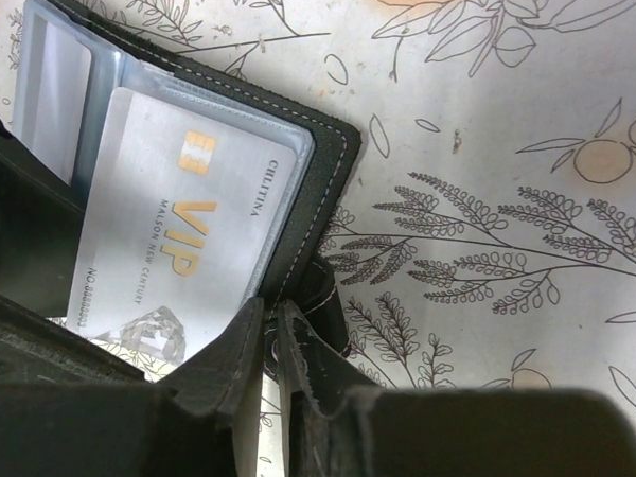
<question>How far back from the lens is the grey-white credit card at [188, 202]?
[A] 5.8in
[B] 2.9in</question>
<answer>[A] 5.8in</answer>
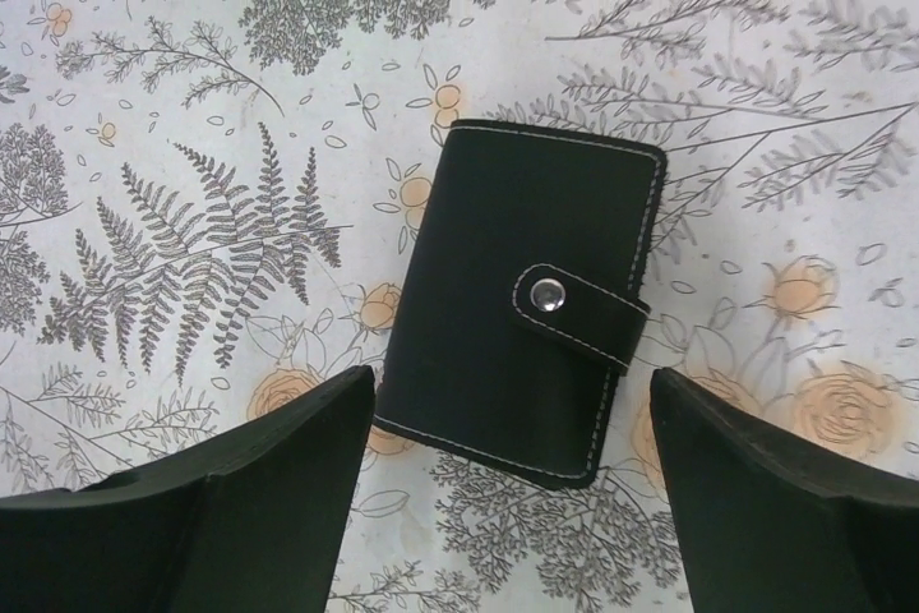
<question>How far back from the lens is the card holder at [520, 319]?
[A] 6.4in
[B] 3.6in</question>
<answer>[A] 6.4in</answer>
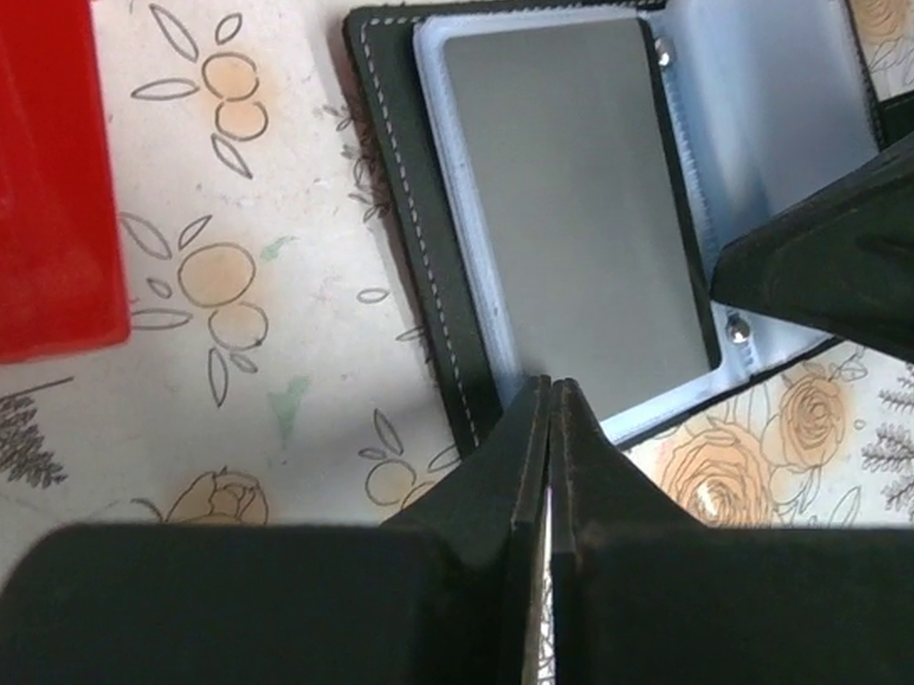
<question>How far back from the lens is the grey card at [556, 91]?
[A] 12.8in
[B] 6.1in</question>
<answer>[B] 6.1in</answer>
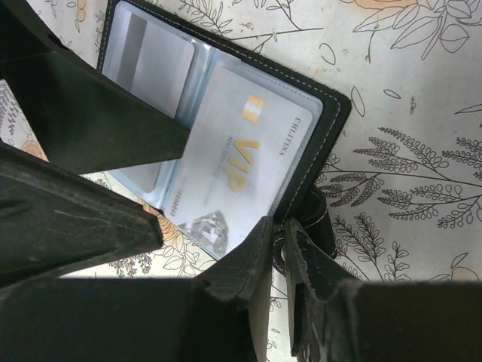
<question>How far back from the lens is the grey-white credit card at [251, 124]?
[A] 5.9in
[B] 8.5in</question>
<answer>[A] 5.9in</answer>
